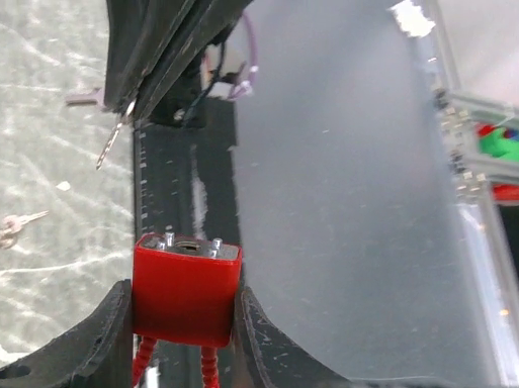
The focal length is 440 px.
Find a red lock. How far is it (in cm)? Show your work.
Pixel: (186, 268)
Opposite edges: (177, 341), (190, 237)
Span in pixels = √((190 − 177)² + (341 − 237)²) = 105 px
Actual span ≈ 3.3 cm
Distance from the camera = focal length × actual span ÷ span in pixels = 440 × 3.3 ÷ 105 = 13.8 cm
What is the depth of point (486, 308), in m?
0.633
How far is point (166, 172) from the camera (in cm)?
50.6
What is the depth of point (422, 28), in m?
0.772
